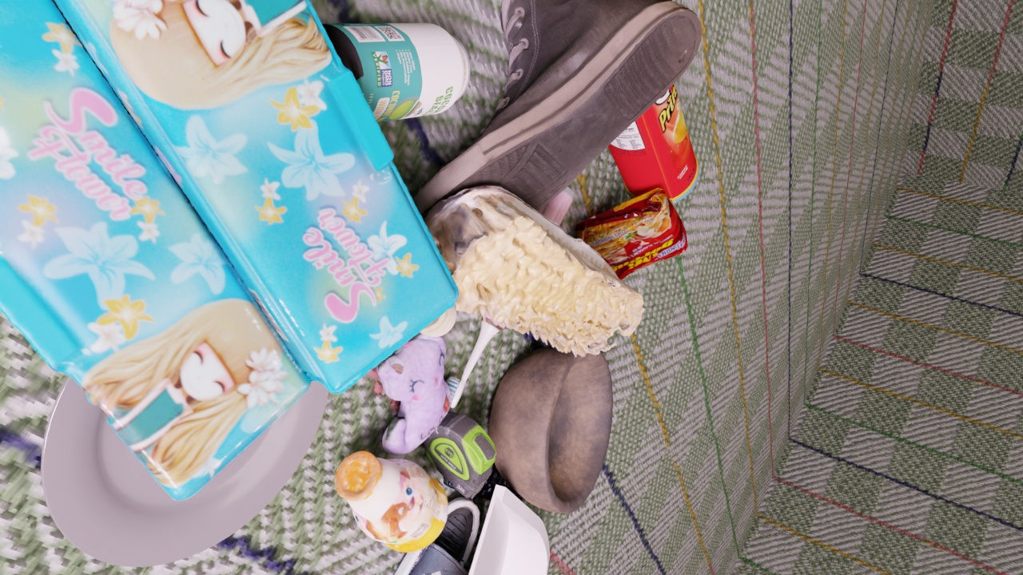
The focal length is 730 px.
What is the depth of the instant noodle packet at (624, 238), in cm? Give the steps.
Endpoints: (578, 237), (668, 196)
Actual size ~ 10.3 cm
Size in the image = sqrt((668 - 578)**2 + (237 - 196)**2) = 99 px
Depth = focal length * actual size / size in the image = 730 * 10.3 / 99 = 75.9 cm
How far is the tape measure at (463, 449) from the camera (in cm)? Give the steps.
Endpoints: (431, 434), (488, 479)
Actual size ~ 6.2 cm
Size in the image = sqrt((488 - 431)**2 + (479 - 434)**2) = 73 px
Depth = focal length * actual size / size in the image = 730 * 6.2 / 73 = 62.0 cm
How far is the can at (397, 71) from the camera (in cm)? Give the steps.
Endpoints: (339, 56), (468, 57)
Actual size ~ 7.6 cm
Size in the image = sqrt((468 - 339)**2 + (57 - 56)**2) = 129 px
Depth = focal length * actual size / size in the image = 730 * 7.6 / 129 = 43.0 cm
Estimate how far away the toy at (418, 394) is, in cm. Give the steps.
Endpoints: (409, 340), (419, 445)
Actual size ~ 8.1 cm
Size in the image = sqrt((419 - 409)**2 + (445 - 340)**2) = 105 px
Depth = focal length * actual size / size in the image = 730 * 8.1 / 105 = 56.3 cm
